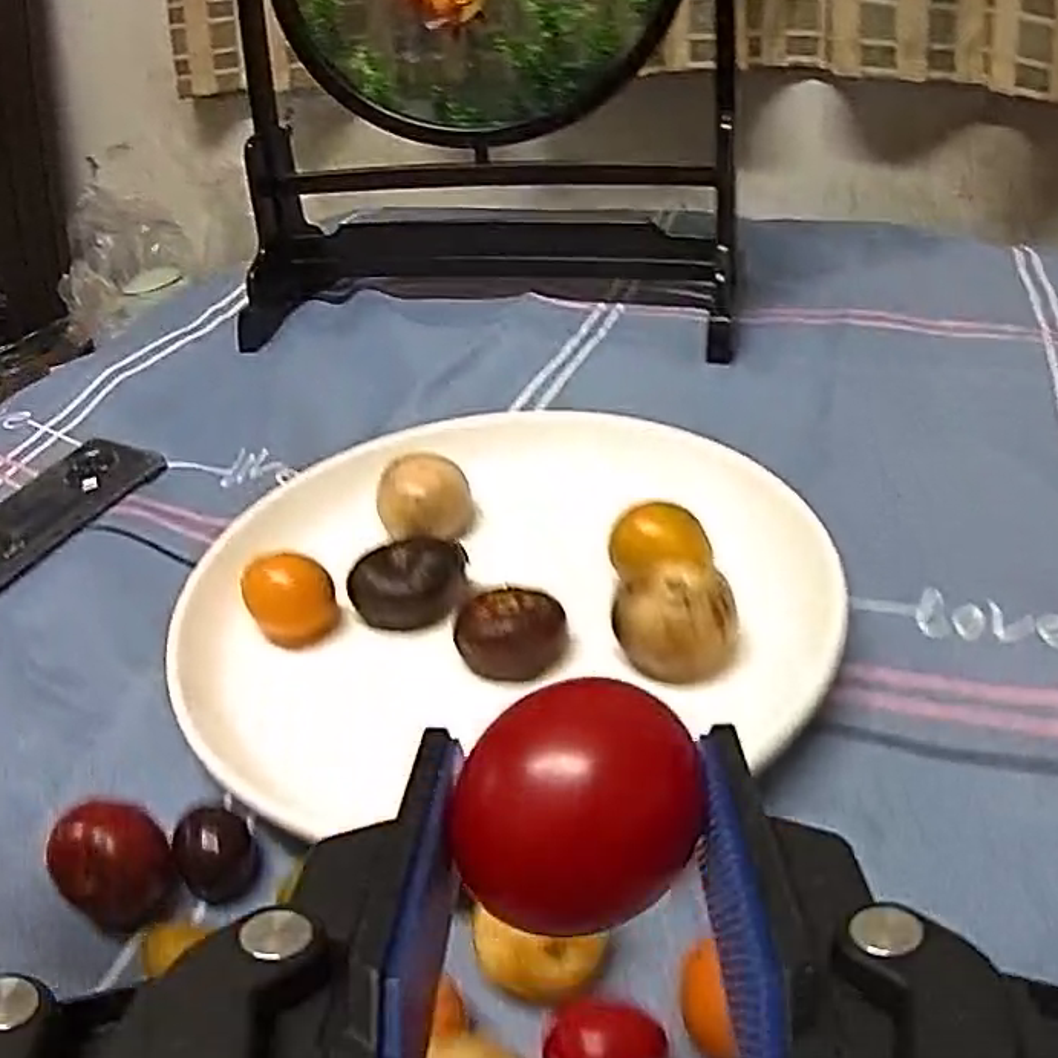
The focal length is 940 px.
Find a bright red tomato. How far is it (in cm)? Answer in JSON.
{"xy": [576, 813], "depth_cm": 10.1}
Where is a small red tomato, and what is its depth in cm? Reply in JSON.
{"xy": [600, 1048], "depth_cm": 20.5}
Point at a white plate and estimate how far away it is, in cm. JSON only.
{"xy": [311, 737], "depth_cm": 32.4}
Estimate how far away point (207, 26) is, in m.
1.248
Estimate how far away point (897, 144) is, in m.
1.110
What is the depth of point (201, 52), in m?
1.268
